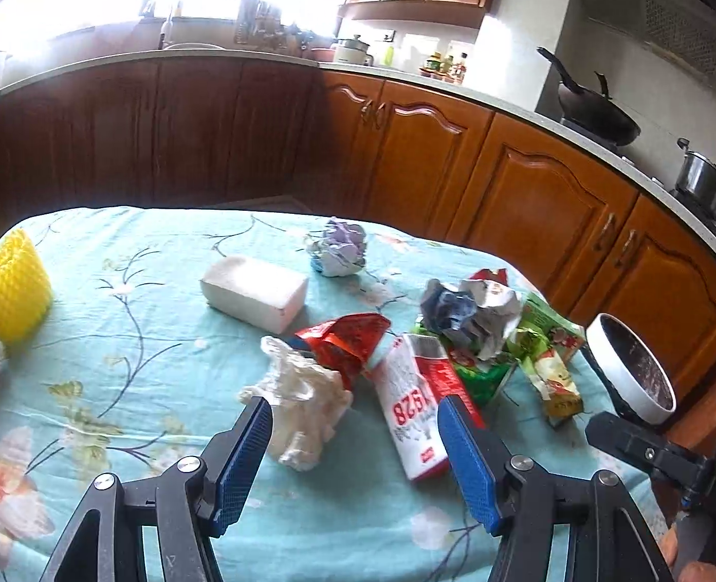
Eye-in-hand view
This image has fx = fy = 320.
pixel (578, 455) depth from viewpoint	21.2 cm
pixel (218, 205)/pixel (536, 421) closer to camera	pixel (536, 421)
pixel (281, 80) distance from viewpoint	115.4 cm
viewer distance to pixel (288, 132)	134.4 cm
further back: pixel (86, 268) or pixel (502, 487)	pixel (86, 268)
spatial distance pixel (536, 421) to pixel (288, 132)	148.1 cm
